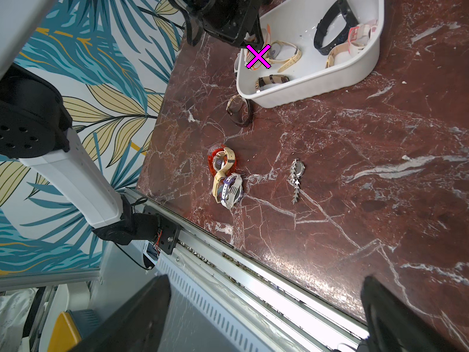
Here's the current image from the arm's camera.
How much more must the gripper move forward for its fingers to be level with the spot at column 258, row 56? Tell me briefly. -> Approximately 38.1 centimeters.
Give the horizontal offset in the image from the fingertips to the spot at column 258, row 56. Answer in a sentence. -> That's 0.8 centimeters to the left.
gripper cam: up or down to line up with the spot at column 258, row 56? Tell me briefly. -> Direction: up.
